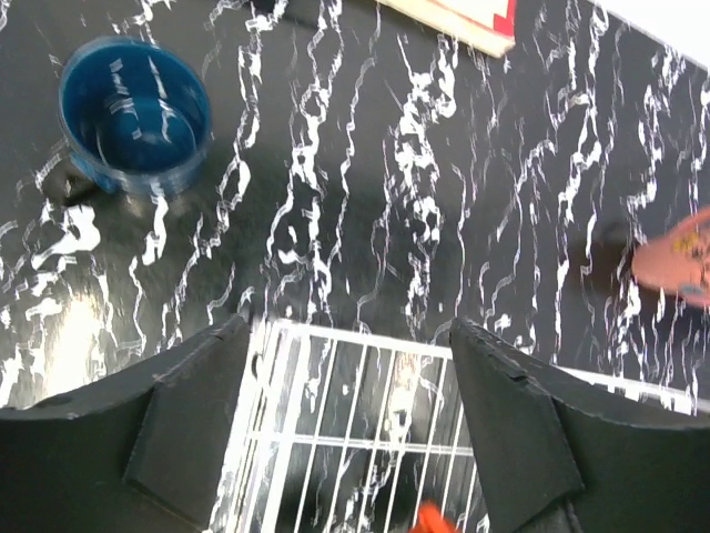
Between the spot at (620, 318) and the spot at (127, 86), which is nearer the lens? the spot at (127, 86)
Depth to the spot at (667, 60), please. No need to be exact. 58 centimeters
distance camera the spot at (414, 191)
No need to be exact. 43 centimeters
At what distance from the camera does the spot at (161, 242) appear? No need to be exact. 34 centimeters
